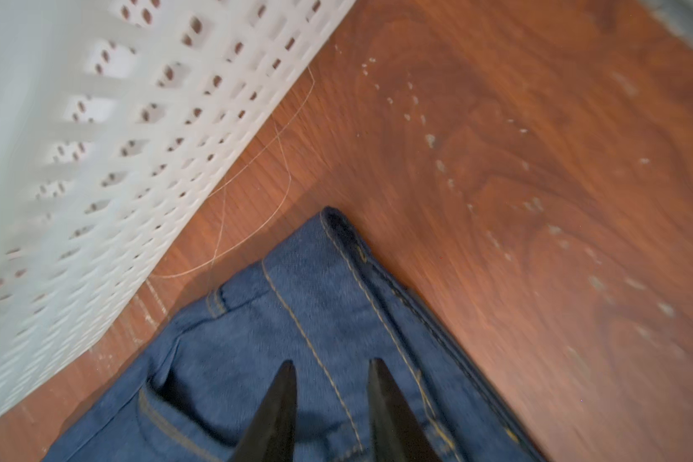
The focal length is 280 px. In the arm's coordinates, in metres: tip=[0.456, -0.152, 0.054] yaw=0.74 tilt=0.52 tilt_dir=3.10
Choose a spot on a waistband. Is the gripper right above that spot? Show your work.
Waistband: at (338, 274)
Spot straight below the gripper: (364, 324)
Gap right in the picture ~ -0.012 m
Gap up in the picture ~ 0.021 m
Picture right, in the arm's axes = (cos(yaw), sin(yaw)) = (cos(0.74), sin(0.74)) = (0.738, 0.674)
Picture up, in the arm's axes = (-sin(yaw), cos(yaw)) = (-0.674, 0.738)
Move = gap right * picture right + gap up * picture up = -0.012 * (0.738, 0.674) + 0.021 * (-0.674, 0.738) = (-0.023, 0.007) m
Goal = tip + move = (0.456, -0.152) + (-0.023, 0.007) = (0.433, -0.145) m
Length of the move = sqrt((-0.023)**2 + 0.007**2) = 0.024 m
Lined up (within 0.02 m)? 0.024 >= 0.02, so no
